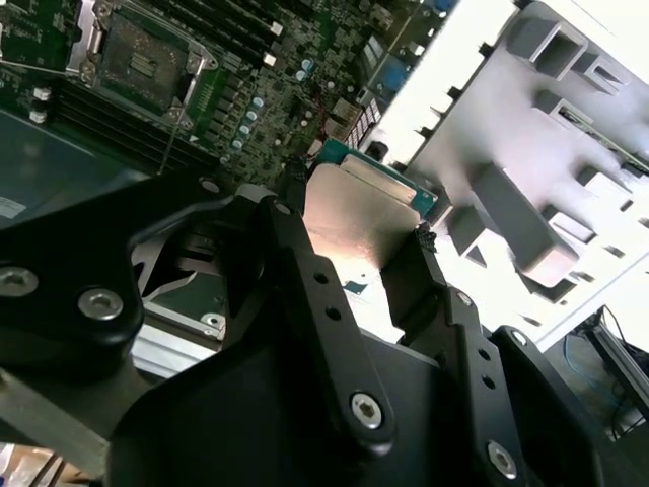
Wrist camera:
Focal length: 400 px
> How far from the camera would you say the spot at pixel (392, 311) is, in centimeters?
That's 13.9 cm.
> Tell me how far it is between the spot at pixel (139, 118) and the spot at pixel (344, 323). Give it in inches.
~12.8 in
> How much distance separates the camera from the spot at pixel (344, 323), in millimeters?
I'd estimate 77 mm.
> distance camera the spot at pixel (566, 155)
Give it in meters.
Estimated at 0.363 m.
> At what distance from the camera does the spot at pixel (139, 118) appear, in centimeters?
Maybe 33.6 cm.
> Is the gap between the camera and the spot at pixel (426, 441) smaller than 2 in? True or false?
false
